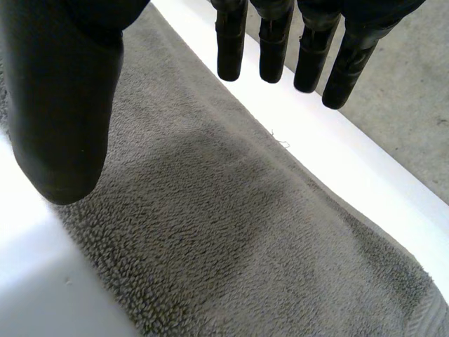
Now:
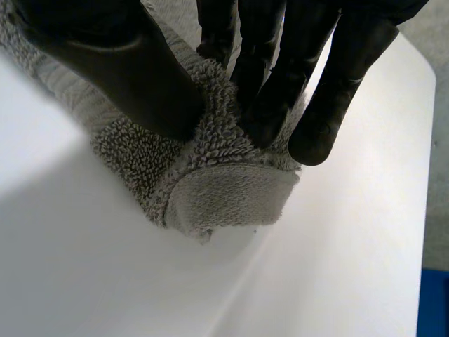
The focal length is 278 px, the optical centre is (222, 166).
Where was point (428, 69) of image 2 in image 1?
out of view
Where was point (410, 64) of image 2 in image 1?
out of view
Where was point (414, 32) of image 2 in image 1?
out of view
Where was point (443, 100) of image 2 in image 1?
out of view
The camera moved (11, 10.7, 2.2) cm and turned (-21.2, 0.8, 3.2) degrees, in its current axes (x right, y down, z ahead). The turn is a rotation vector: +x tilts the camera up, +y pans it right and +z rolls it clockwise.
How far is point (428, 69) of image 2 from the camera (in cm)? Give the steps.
In image 1: out of view, so can't triangulate
Estimated depth ≈ 49.3 cm
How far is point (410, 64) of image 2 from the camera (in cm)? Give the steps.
In image 1: out of view, so can't triangulate
Estimated depth ≈ 46.0 cm
